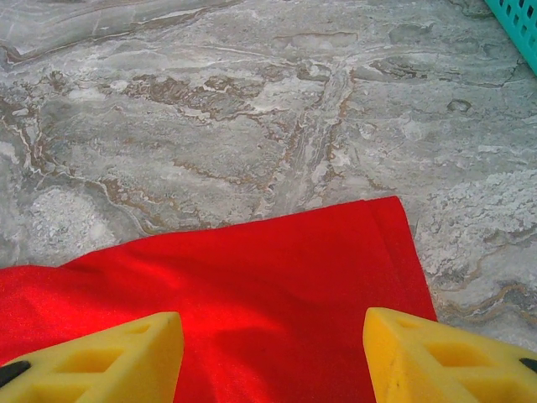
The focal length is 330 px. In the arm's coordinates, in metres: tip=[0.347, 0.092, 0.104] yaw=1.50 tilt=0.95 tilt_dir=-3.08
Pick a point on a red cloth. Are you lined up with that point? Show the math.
Red cloth: at (271, 295)
Where the gripper would land if lowered vertically: (301, 347)
Offset right in the picture ≈ -0.015 m
Offset up in the picture ≈ 0.027 m
Picture right, in the arm's axes = (cos(yaw), sin(yaw)) = (cos(1.50), sin(1.50)) = (0.071, 0.997)
Picture up, in the arm's axes = (-sin(yaw), cos(yaw)) = (-0.997, 0.071)
Move = offset right · picture right + offset up · picture up = -0.015 · (0.071, 0.997) + 0.027 · (-0.997, 0.071) = (-0.028, -0.013) m
Goal = tip + move = (0.347, 0.092) + (-0.028, -0.013) = (0.319, 0.079) m
Length of the move = √((-0.028)² + (-0.013)²) = 0.031 m
Lined up (within 0.02 m)? 0.031 ≥ 0.02, so no
